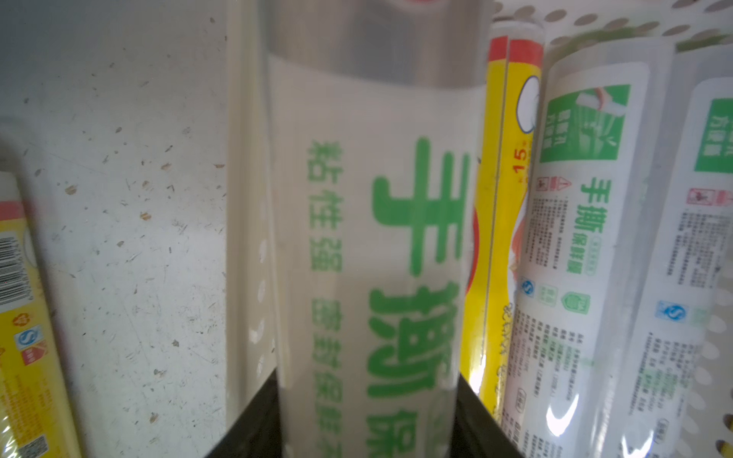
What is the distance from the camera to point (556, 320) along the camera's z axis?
13.4cm

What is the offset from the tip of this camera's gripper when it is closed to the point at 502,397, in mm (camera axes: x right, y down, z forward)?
(81, 43, 55)

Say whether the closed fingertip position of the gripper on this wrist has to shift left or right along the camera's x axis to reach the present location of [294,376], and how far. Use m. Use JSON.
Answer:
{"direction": "left", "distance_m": 0.017}

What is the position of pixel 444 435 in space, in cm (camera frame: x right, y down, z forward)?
(2.1, 5.1, 6.7)

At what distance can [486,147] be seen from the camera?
126 millimetres

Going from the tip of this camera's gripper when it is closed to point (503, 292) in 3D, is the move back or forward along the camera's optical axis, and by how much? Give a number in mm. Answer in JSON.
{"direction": "forward", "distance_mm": 41}

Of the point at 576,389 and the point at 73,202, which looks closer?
the point at 576,389

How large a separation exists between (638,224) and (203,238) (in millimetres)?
243

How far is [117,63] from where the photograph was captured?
149mm

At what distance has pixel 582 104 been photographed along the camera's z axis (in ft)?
0.402

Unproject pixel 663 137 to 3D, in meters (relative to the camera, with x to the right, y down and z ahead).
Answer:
(0.141, -0.040, 0.120)

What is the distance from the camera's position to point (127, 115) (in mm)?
153

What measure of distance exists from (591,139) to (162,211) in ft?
0.792

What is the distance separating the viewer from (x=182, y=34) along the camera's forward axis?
0.149 meters

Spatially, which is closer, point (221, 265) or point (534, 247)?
point (534, 247)

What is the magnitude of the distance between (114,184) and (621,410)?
325 millimetres

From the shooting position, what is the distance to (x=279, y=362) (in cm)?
6.7

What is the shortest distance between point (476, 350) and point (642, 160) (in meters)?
0.118

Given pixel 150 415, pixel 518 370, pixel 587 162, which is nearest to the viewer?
pixel 587 162

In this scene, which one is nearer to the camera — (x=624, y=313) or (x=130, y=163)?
(x=624, y=313)

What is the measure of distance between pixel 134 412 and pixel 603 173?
31.7cm

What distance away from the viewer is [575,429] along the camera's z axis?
13.8cm

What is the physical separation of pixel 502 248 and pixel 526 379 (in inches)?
2.94

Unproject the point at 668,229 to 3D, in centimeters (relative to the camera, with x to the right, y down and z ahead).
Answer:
(15.3, 0.1, 12.9)

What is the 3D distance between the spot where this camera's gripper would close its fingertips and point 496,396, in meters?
0.099

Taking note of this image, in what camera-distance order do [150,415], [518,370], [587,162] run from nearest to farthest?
[587,162] < [518,370] < [150,415]

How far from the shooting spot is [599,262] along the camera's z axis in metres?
0.126
